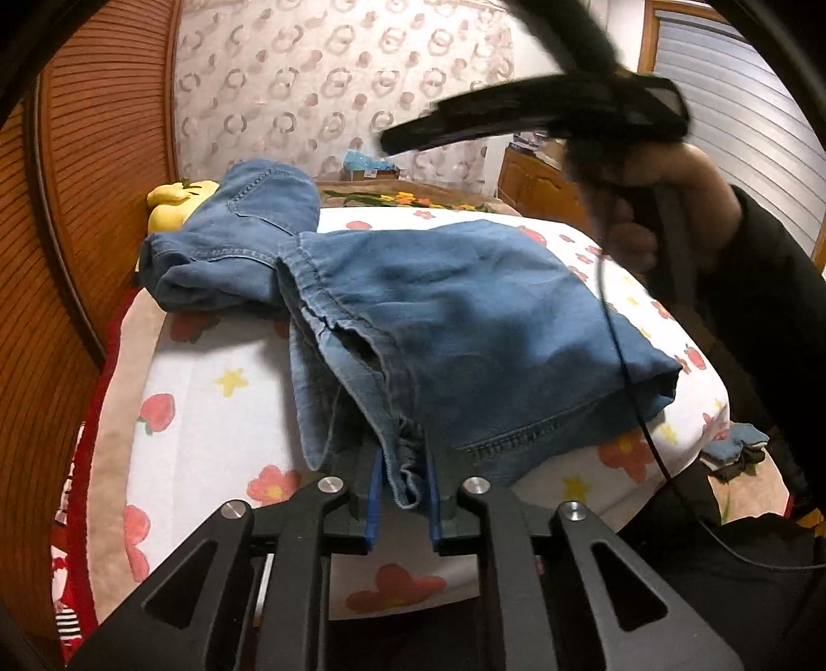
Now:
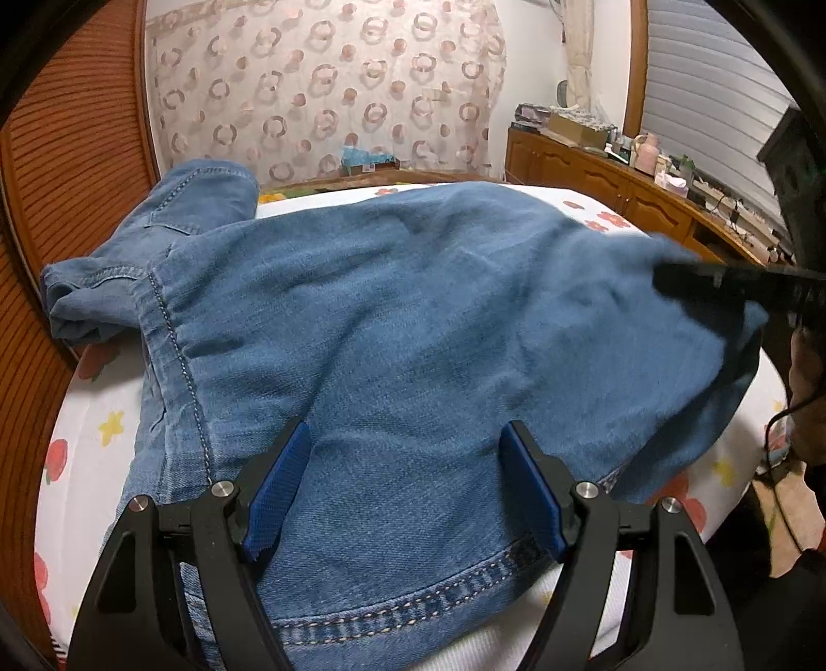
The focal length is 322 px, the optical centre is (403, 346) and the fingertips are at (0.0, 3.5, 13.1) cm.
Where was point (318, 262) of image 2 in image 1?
[426, 270]
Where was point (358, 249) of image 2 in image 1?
[450, 266]
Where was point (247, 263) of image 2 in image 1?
[374, 258]
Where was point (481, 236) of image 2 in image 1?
[522, 270]
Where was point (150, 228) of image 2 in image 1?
[247, 217]
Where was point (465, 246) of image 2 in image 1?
[513, 276]
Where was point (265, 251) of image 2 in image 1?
[386, 253]
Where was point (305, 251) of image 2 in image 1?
[414, 259]
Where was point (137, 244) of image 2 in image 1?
[247, 231]
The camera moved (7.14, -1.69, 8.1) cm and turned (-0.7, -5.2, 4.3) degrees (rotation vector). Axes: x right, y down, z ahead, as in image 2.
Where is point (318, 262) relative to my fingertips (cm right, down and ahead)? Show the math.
Match in image 1: (426, 270)
Lens distortion: small
Corrected for the turn = (426, 270) rotated by (0.7, 5.2, -4.3) degrees = (450, 262)
Shift in x = 450 - 318 = 132 px
Pixels from centre = 450 - 403 = 47 px
Depth = (focal length × move right - pixels from centre × move ahead) / shift = (322 × 7.14 - 47 × 8.1) / 132 = (2299.08 - 380.7) / 132 = 1918.38 / 132 = 14.5 cm
Right of the camera ≈ -4.1 cm
Down from the camera ≈ -4.0 cm
From the fingertips = (right, down, depth) - fingertips = (-4.1, -4.0, 14.5) - (0.0, 3.5, 13.1) = (-4.1, -7.5, 1.4) cm
Between the fingers? no
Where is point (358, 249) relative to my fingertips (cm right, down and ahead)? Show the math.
Match in image 1: (450, 266)
Lens distortion: small
Corrected for the turn = (450, 266) rotated by (0.7, 5.2, -4.3) degrees = (474, 256)
Shift in x = 474 - 358 = 116 px
Pixels from centre = 474 - 403 = 71 px
Depth = (focal length × move right - pixels from centre × move ahead) / shift = (322 × 7.14 - 71 × 8.1) / 116 = (2299.08 - 575.1) / 116 = 1723.98 / 116 = 14.9 cm
Right of the camera ≈ -2.2 cm
Down from the camera ≈ -4.7 cm
From the fingertips = (right, down, depth) - fingertips = (-2.2, -4.7, 14.9) - (0.0, 3.5, 13.1) = (-2.2, -8.2, 1.8) cm
Between the fingers? no
